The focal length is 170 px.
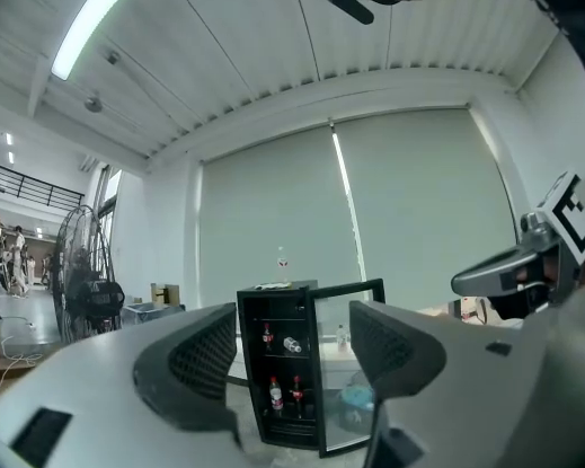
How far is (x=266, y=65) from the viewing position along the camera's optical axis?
47.03 inches

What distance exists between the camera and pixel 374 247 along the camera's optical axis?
1.38 meters

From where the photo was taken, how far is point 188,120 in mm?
1723

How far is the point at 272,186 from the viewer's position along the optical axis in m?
1.75

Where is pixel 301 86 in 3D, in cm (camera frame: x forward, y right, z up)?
(147.5, 9.3, 162.4)

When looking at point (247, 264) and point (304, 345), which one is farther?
point (247, 264)

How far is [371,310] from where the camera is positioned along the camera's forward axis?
7.6 cm

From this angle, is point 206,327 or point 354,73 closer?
point 206,327

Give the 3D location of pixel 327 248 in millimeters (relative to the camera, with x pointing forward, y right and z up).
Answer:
(1501, 312, -134)

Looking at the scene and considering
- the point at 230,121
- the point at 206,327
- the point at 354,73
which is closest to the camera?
the point at 206,327

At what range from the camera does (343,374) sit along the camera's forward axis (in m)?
1.11

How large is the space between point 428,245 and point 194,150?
2947mm

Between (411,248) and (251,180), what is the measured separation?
5.763 feet

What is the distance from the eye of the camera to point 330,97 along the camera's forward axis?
143.0 centimetres

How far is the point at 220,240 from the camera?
187.3 cm

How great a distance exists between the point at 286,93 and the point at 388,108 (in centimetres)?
112.9

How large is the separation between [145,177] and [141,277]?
1.68 m

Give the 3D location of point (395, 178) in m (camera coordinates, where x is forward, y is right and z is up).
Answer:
(1.377, 0.956, 0.503)

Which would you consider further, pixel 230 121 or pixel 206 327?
pixel 230 121

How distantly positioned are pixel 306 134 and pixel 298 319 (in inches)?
70.50

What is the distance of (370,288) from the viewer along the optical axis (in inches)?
29.47

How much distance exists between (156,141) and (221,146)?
3.855 ft

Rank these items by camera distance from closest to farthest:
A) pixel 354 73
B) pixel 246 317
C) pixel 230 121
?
1. pixel 246 317
2. pixel 354 73
3. pixel 230 121
